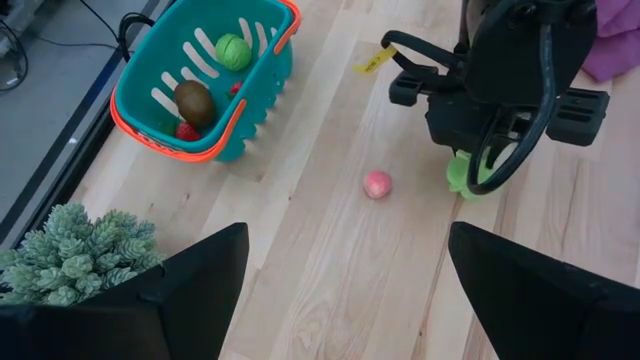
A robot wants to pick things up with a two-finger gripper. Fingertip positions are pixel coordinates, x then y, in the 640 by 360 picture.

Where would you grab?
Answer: [[355, 184], [399, 188]]

